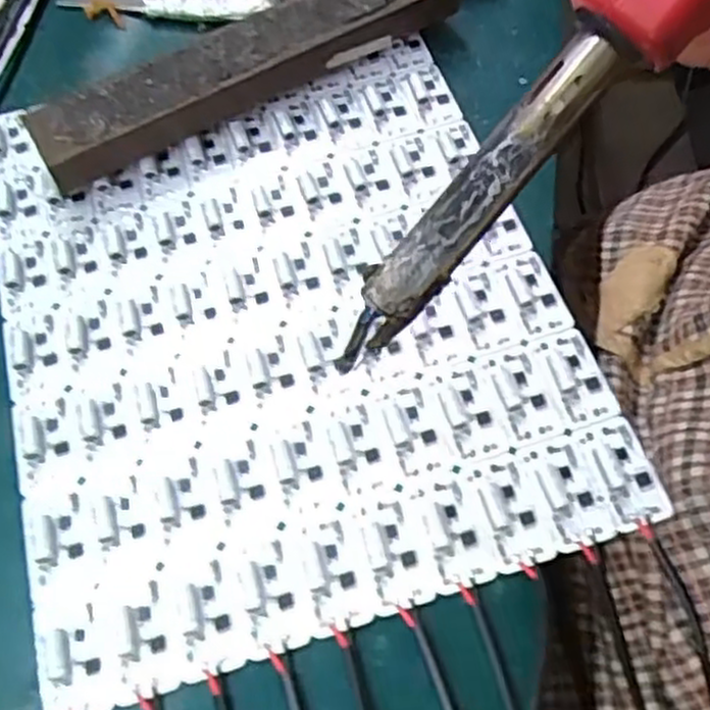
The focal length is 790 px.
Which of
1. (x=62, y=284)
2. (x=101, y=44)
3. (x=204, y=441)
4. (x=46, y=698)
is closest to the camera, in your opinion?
(x=46, y=698)

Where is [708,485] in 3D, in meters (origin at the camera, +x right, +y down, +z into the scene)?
(0.130, 0.047, 0.298)

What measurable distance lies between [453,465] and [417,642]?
0.181ft

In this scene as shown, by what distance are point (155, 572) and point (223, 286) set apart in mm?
104

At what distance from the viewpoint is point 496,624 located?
0.246 m

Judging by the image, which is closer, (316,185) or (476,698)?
(476,698)

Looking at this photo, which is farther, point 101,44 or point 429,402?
point 101,44

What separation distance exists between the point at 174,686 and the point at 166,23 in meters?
0.284

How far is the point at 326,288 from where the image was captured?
0.968 ft

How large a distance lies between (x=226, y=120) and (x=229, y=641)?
0.202 metres

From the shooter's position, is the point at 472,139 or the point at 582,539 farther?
the point at 472,139

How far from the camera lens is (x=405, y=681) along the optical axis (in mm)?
240

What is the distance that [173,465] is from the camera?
26.6 centimetres

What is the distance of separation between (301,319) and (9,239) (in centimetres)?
12.4

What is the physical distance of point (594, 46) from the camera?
0.597ft

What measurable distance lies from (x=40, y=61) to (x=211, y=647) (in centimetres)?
27.0

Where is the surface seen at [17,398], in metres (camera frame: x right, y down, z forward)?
(-0.119, 0.015, 0.279)

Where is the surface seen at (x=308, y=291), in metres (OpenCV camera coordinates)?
(-0.018, -0.024, 0.295)

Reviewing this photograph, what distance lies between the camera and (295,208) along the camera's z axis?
0.310 m

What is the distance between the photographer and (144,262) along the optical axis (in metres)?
0.302

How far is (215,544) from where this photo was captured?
0.840ft

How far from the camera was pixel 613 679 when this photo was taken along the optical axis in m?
0.323

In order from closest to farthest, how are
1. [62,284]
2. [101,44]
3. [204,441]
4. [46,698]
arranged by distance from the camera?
[46,698], [204,441], [62,284], [101,44]
